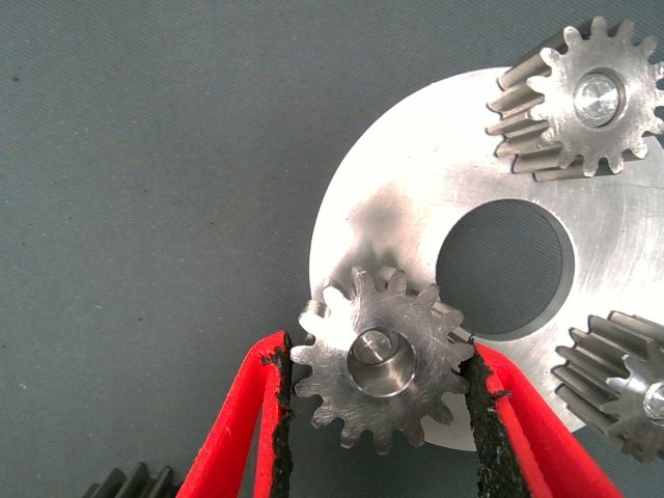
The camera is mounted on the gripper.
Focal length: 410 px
Query: Which object, the surface at x=4, y=312 or the small dull grey spur gear @ x=379, y=359, has more distance to the camera?
Result: surface at x=4, y=312
Query: How far off is the surface at x=90, y=295 from whoever took this picture (centimetres)?
Result: 14.3
Query: Is the surface at x=480, y=349 farther from the camera than the surface at x=127, y=210, or is it the other way around?
Result: surface at x=127, y=210
